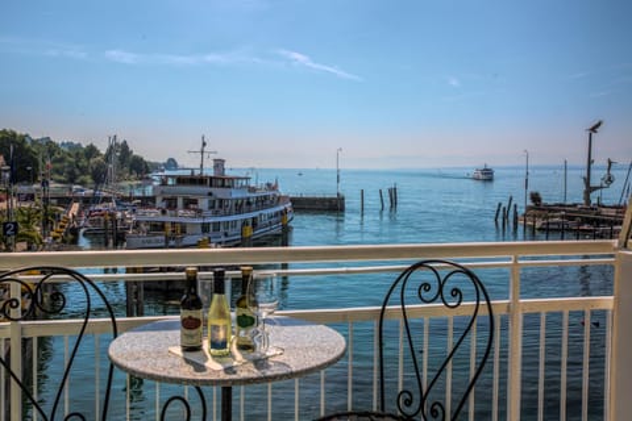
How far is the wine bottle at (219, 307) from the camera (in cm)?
144.9
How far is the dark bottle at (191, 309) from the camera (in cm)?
147.0
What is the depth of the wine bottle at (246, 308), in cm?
149.3
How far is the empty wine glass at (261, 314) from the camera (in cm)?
152.7
